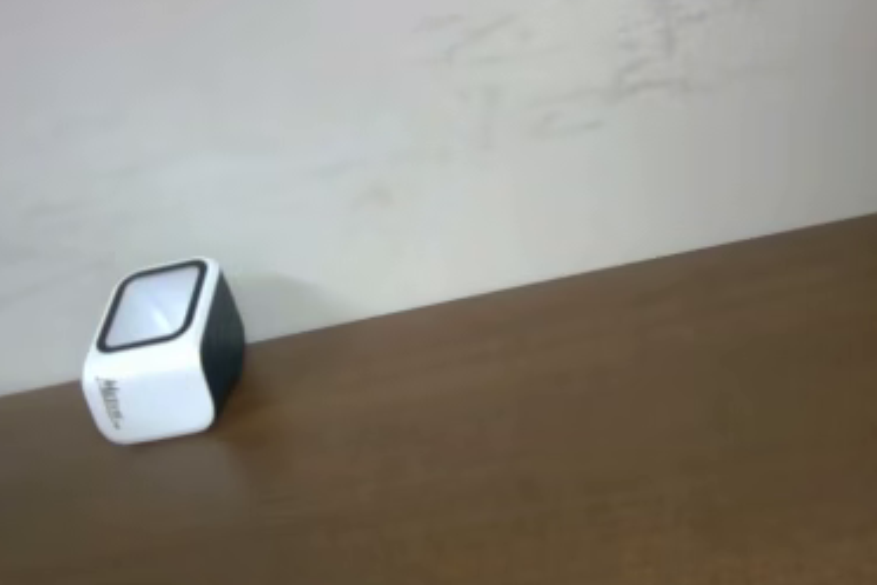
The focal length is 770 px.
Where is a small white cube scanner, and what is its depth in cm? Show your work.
Position in the image: (163, 367)
Endpoints: (86, 369), (242, 334)
Size in the image = √((242 − 86)² + (369 − 334)²) = 160 px
Physical size ≈ 11.5 cm
Distance from the camera = focal length × physical size / size in the image = 770 × 11.5 / 160 = 55.3 cm
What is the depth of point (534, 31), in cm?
53.1
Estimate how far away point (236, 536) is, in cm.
41.9
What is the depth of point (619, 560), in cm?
33.6
